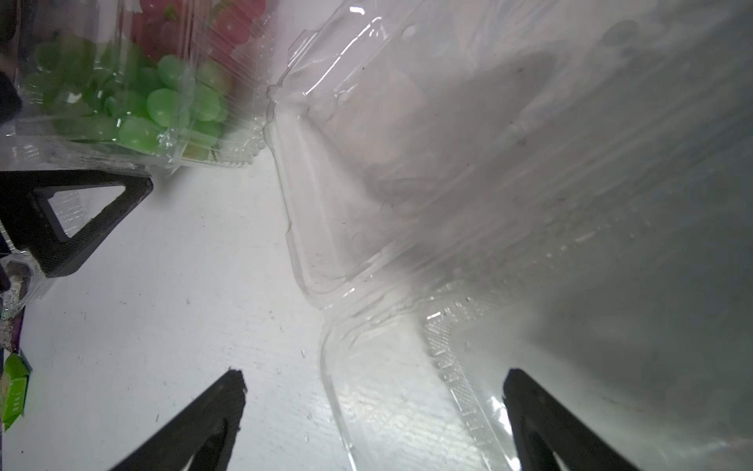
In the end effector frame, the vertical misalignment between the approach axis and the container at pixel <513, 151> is 66 millimeters up.
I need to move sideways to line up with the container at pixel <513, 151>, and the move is 60 millimeters to the right.
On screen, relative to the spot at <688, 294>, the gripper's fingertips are lower.
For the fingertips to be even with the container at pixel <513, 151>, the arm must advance 56 millimeters.
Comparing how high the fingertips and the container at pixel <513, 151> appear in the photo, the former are lower.
